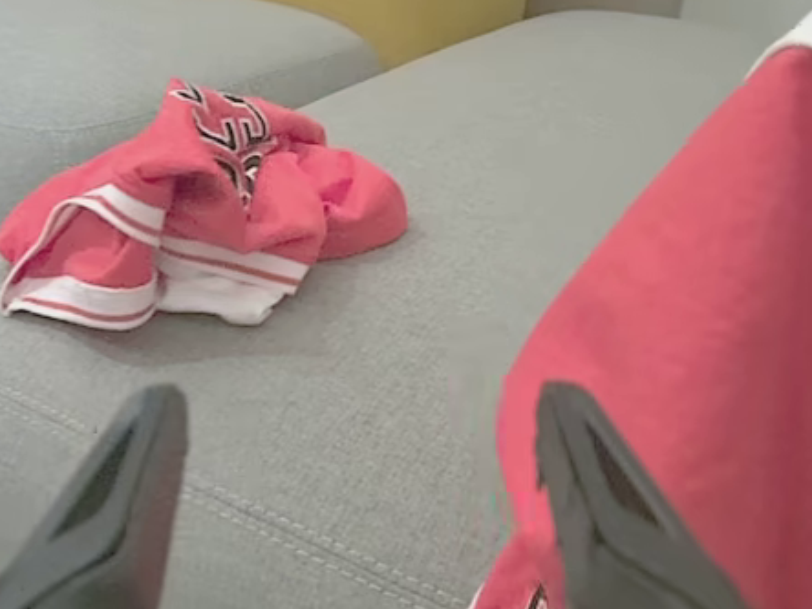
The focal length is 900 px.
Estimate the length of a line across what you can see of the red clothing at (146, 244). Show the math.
Actual size ~ 19.3 cm
Endpoints: (35, 313), (324, 136)
Apparent size = sqrt((324 - 35)**2 + (313 - 136)**2) = 339 px
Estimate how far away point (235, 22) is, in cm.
106.9
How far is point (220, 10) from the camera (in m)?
1.106
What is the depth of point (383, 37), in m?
1.194
